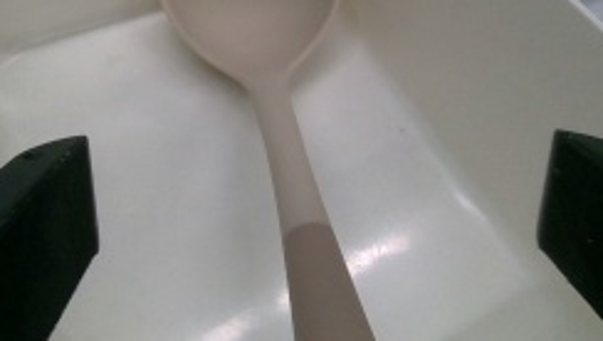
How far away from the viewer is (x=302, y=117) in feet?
0.825

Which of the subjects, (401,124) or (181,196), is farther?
(401,124)

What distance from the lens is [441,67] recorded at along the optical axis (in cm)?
23.5

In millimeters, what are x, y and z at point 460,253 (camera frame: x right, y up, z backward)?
(65, -33, -228)

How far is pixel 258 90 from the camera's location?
0.230m

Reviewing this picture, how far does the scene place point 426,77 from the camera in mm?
245

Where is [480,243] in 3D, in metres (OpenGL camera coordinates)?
(0.074, -0.030, -0.232)

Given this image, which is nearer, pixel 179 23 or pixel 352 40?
pixel 179 23

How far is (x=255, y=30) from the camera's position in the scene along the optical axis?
25.3 cm

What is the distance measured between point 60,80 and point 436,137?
0.177 metres

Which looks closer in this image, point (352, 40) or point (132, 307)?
point (132, 307)

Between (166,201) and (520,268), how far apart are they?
14.7 cm

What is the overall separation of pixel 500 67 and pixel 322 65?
3.52 inches

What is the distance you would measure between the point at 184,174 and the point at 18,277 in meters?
0.159

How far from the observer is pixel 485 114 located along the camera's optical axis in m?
0.224

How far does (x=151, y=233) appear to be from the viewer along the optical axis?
21.4 cm

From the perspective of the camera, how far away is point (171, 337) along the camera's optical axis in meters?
0.196
